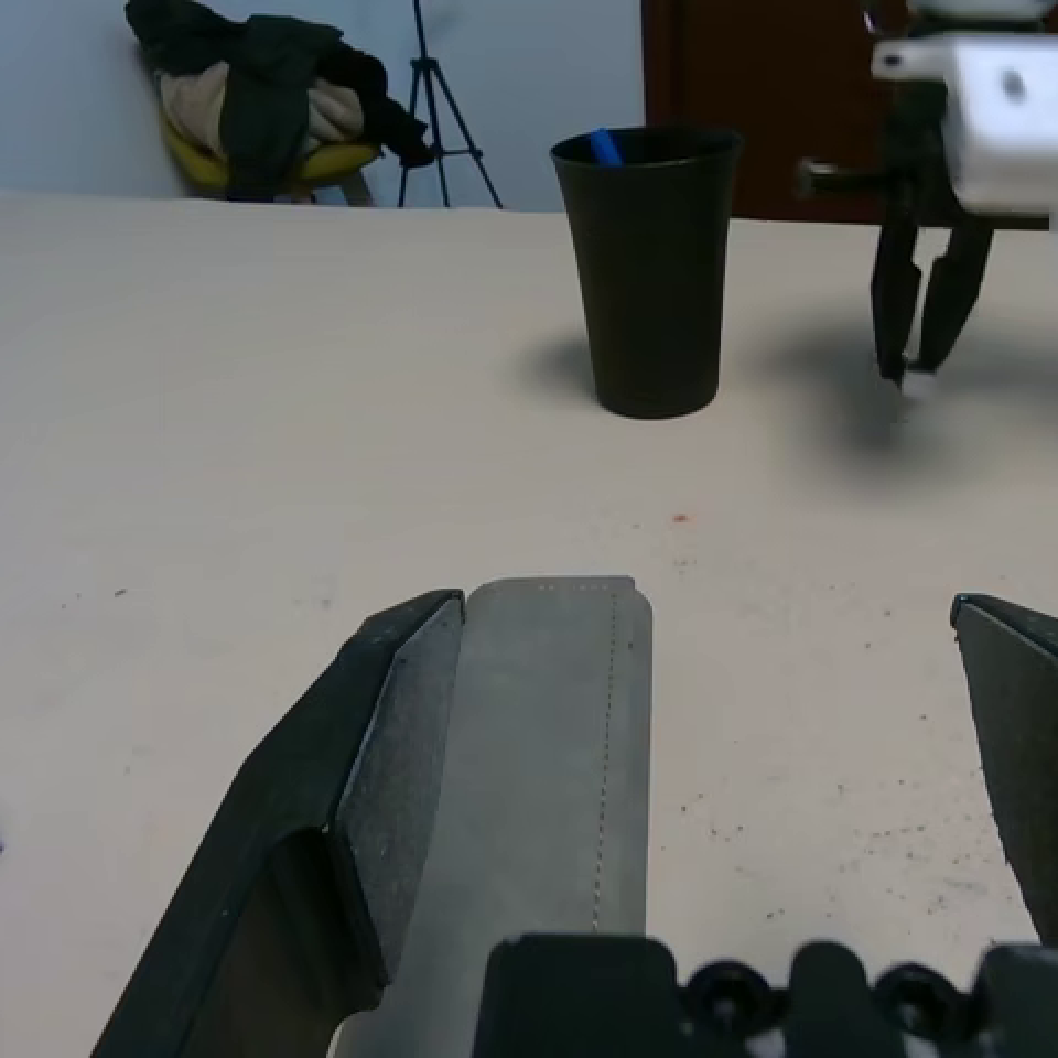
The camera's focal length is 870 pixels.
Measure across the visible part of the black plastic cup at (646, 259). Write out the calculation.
Physical size ≈ 13.4 cm
Opposite edges: (646, 128), (646, 417)
Apparent size = 417 - 128 = 289 px
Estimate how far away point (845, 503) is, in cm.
33.6
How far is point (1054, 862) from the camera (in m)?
0.089
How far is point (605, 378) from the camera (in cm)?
40.2
